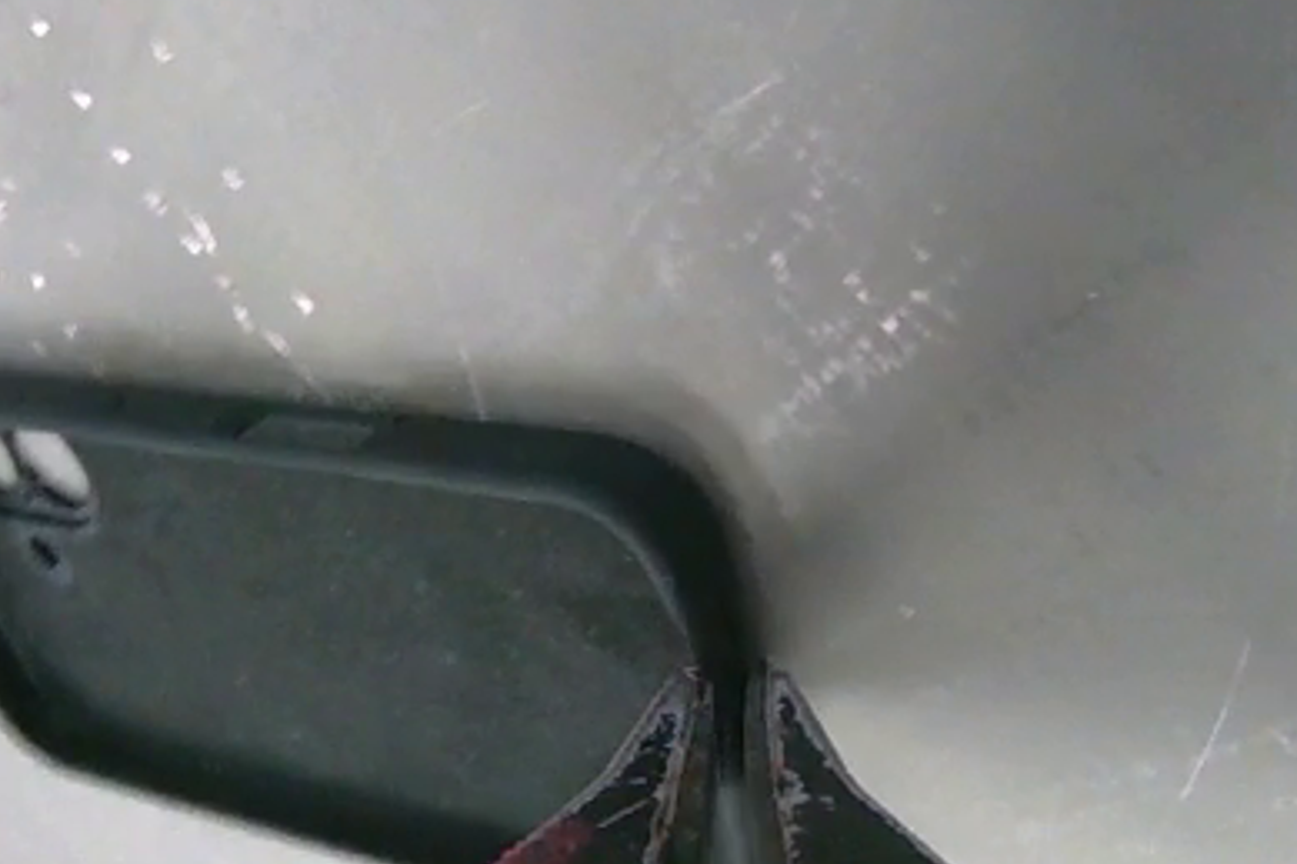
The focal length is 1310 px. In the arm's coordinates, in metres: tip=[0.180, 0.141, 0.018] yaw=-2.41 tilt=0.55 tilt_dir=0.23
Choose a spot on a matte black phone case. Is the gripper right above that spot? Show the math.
Matte black phone case: at (371, 632)
Where the gripper would land: (738, 689)
Gap right in the picture ≈ -0.057 m
Gap up in the picture ≈ -0.014 m (measured parallel to the ground, though from here the point appears above the landing spot)
Picture right, in the arm's axes = (cos(yaw), sin(yaw)) = (cos(-2.41), sin(-2.41)) = (-0.744, -0.668)
Picture up, in the arm's axes = (-sin(yaw), cos(yaw)) = (0.668, -0.744)
Move = gap right * picture right + gap up * picture up = -0.057 * (-0.744, -0.668) + (-0.014) * (0.668, -0.744) = (0.033, 0.048) m
Goal = tip + move = (0.180, 0.141) + (0.033, 0.048) = (0.213, 0.189) m
Distance to move = sqrt(0.033^2 + 0.048^2) = 0.058 m
Lined up (within 0.02 m)? 0.058 >= 0.02, so no
